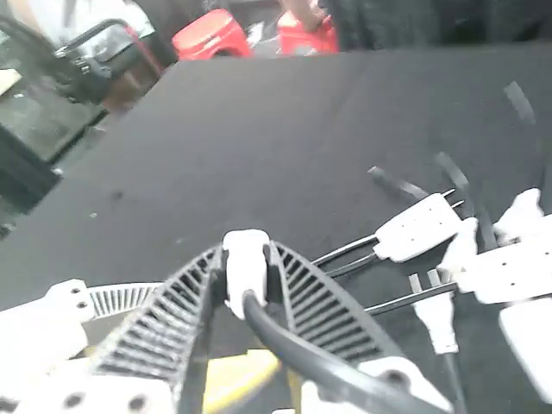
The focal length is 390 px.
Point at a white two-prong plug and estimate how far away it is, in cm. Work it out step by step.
Position in the image: (244, 270)
Endpoints: (226, 274), (266, 274)
Apparent size = 266 - 226 = 40 px
True size ~ 1.2 cm
Depth = focal length * true size / apparent size = 390 * 1.2 / 40 = 11.7 cm
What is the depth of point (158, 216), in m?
0.464
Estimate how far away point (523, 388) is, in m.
0.210
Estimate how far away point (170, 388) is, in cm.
7.6
